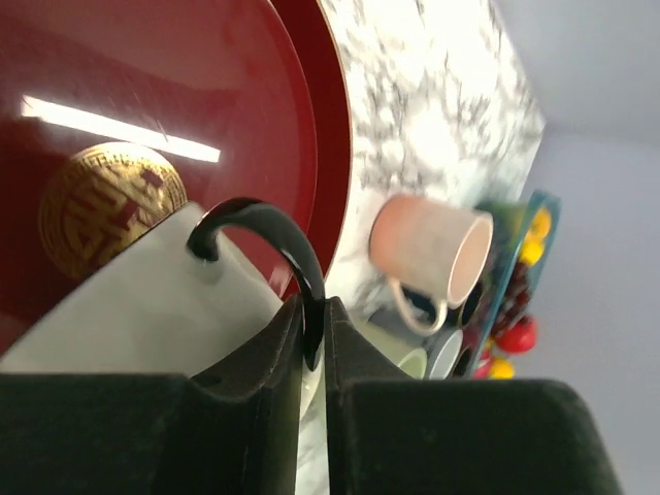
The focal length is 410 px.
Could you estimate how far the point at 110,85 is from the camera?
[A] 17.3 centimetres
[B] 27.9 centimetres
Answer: A
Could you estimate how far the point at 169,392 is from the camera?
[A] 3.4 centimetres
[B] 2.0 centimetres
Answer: A
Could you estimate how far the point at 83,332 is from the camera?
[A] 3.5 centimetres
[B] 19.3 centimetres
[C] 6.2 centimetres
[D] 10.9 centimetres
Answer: D
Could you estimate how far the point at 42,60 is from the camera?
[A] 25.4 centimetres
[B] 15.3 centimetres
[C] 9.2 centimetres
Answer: B
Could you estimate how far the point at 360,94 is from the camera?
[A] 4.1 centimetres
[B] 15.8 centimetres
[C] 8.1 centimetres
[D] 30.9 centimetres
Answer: D
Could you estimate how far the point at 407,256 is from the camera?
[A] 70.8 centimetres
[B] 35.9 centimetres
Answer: B
